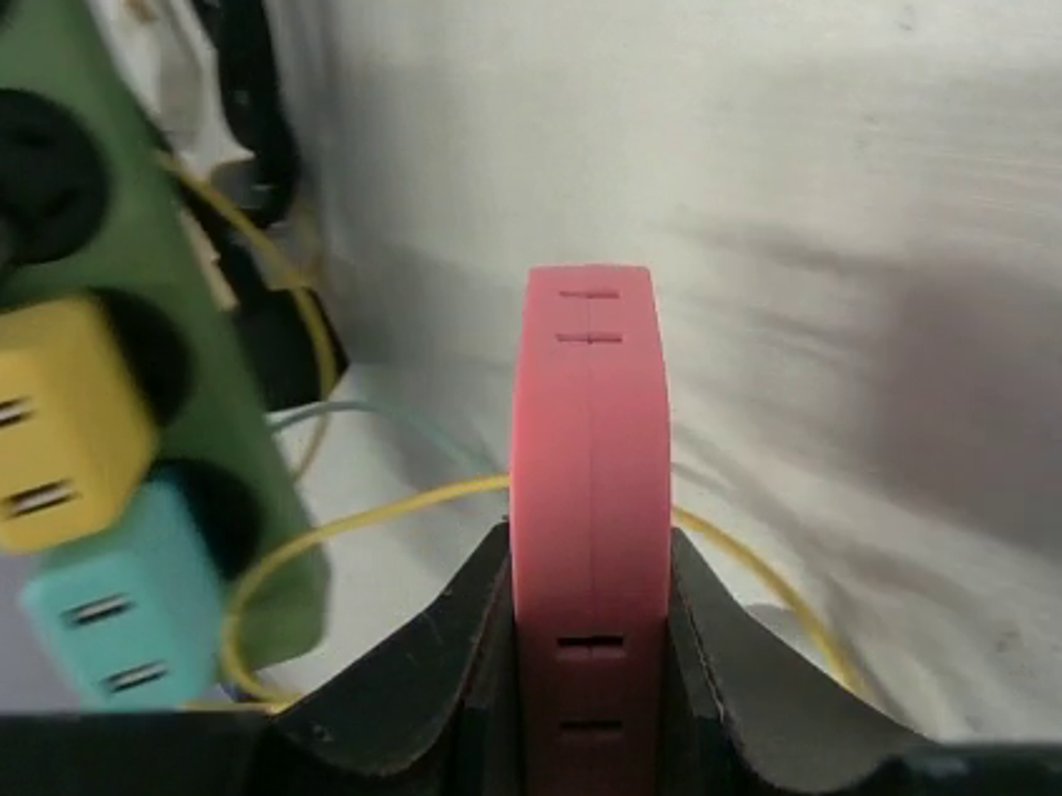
Towing the pink adapter and the teal USB plug away from the lens together, is the teal USB plug the trailing one? -> no
If you scanned the image starting at its left edge, which would you reach last, the teal USB plug or the pink adapter? -> the pink adapter
Coming at the pink adapter from the side opposite the teal USB plug: is that the left or right in the camera image? -> right
Does `assert z(the pink adapter) >= z(the green power strip)` pass, with z the distance along the camera's optical axis? -> no
If this photo were rotated 180 degrees, would the green power strip end up left of centre? -> no
